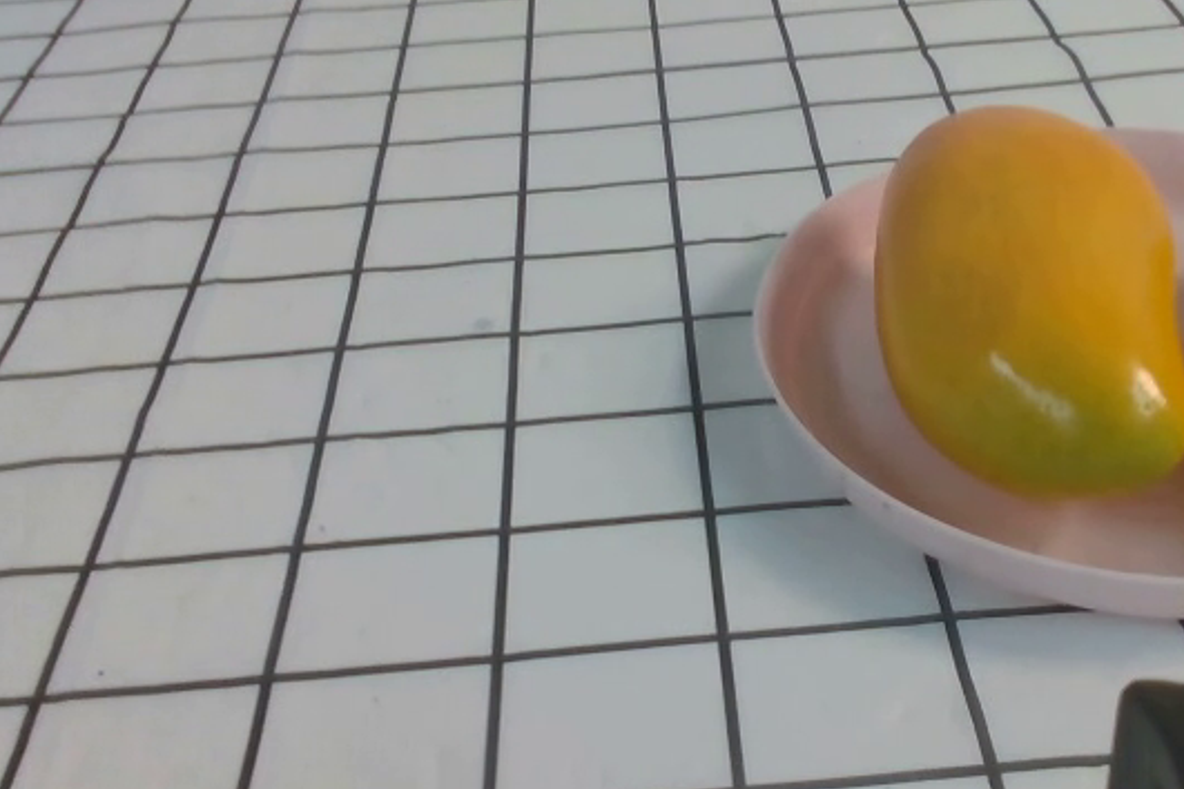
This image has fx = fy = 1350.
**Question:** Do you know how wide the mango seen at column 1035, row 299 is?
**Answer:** The mango seen at column 1035, row 299 is approximately 2.5 inches in width.

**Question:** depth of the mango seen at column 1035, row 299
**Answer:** The z-distance from the camera to the mango seen at column 1035, row 299 is 11.0 inches.

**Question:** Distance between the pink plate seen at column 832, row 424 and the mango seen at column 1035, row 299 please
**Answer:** From the pink plate seen at column 832, row 424 to the mango seen at column 1035, row 299 it is 2.7 inches.

